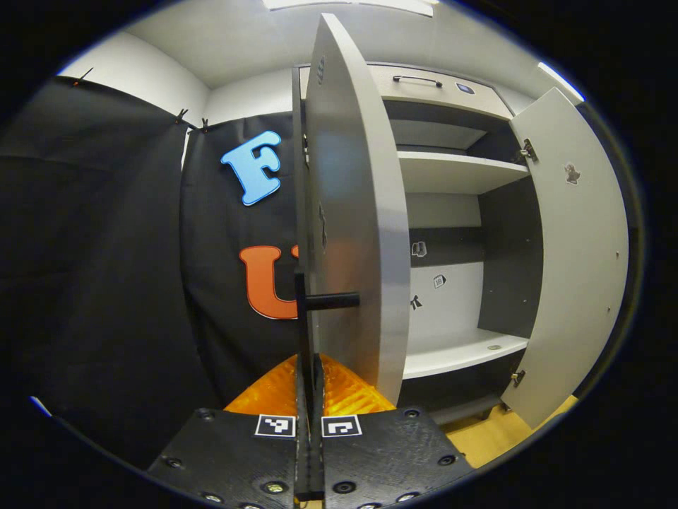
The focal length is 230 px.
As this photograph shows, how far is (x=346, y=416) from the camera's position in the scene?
6.8 centimetres

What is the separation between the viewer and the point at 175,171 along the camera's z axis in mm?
666

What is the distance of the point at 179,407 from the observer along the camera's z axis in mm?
514

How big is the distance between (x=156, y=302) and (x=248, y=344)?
1.256 feet

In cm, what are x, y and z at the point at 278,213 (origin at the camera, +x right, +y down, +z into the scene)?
(-20.6, -16.0, 74.8)

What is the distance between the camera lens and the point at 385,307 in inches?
4.22

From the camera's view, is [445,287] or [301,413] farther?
[445,287]

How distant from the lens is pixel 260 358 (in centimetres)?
73.2

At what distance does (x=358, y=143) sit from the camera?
0.394 ft

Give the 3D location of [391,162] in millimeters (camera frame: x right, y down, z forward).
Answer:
(29, -54, 108)

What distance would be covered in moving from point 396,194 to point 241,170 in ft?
2.66

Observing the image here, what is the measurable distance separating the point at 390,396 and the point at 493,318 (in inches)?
22.86

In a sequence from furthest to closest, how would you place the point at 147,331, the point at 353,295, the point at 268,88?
the point at 268,88
the point at 147,331
the point at 353,295

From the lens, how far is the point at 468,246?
22.79 inches

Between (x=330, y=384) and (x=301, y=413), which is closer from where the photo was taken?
(x=301, y=413)

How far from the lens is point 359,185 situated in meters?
0.13

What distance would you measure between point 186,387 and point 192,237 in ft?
2.26

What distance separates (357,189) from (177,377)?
0.94 metres

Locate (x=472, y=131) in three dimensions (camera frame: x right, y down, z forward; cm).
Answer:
(34.9, -35.0, 41.8)

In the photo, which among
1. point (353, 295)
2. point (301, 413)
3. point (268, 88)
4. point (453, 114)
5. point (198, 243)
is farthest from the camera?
point (268, 88)

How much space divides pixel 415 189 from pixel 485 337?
0.48 metres

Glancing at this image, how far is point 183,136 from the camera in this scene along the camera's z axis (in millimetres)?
674

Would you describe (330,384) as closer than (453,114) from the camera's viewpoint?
Yes
